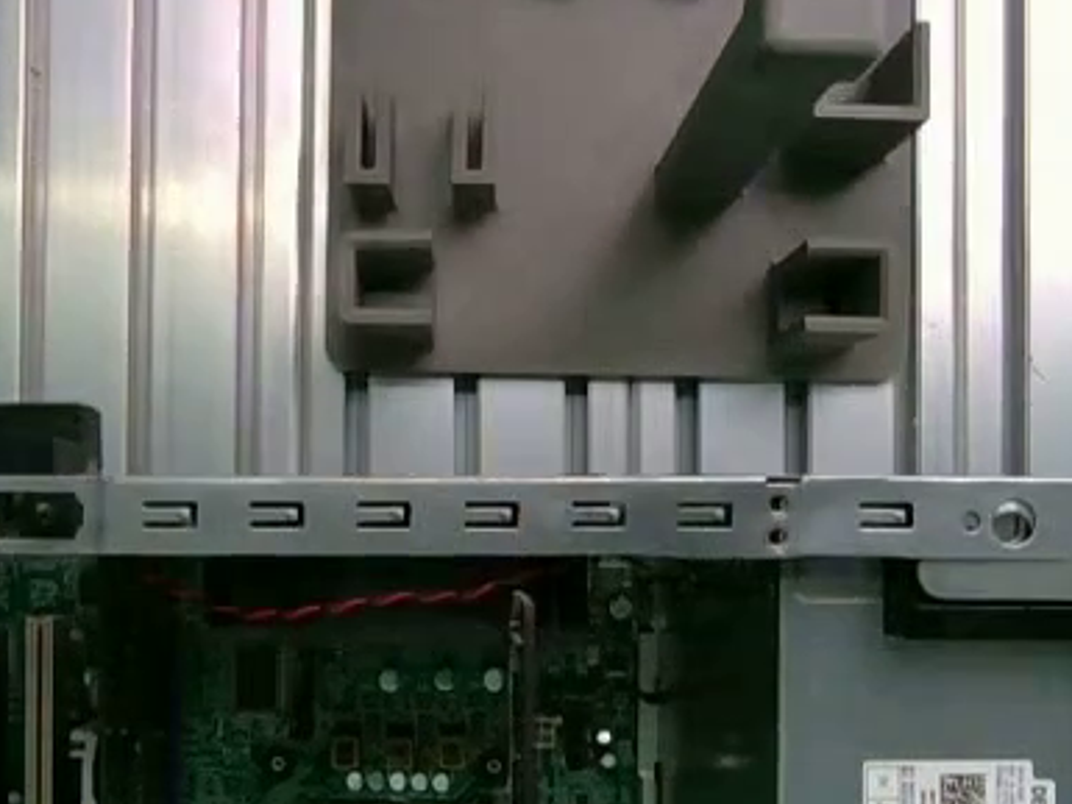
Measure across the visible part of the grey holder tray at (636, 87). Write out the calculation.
Actual size ≈ 19.4 cm
Edges: (334, 110), (925, 116)
Size in the image = √((925 - 334)² + (116 - 110)²) = 591 px
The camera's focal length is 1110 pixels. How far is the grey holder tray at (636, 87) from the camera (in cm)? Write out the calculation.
Depth = focal length × actual size / size in the image = 1110 × 19.4 / 591 = 36.4 cm
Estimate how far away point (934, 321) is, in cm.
39.8
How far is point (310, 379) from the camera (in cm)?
39.8
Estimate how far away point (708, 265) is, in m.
0.392
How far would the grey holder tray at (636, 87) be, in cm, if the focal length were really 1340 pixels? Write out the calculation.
Depth = focal length × actual size / size in the image = 1340 × 19.4 / 591 = 44.0 cm
